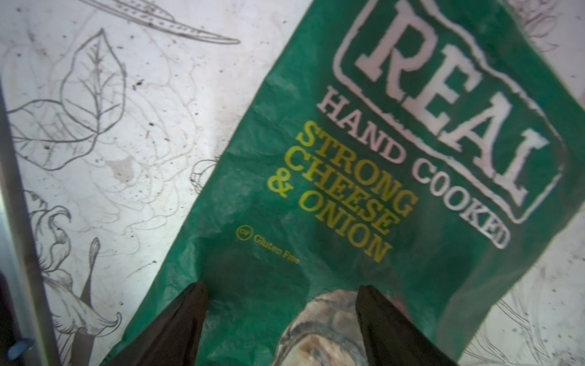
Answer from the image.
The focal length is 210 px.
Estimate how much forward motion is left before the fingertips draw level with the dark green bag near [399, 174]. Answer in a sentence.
The remaining forward travel before the fingers are even with the dark green bag near [399, 174] is 2.9 centimetres.
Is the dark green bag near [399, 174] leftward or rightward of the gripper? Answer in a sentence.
From the hand's current position, the dark green bag near [399, 174] is to the right.
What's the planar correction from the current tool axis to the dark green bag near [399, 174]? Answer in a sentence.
The alignment correction needed for the dark green bag near [399, 174] in the end effector's frame is 5.7 centimetres to the right and 4.4 centimetres up.
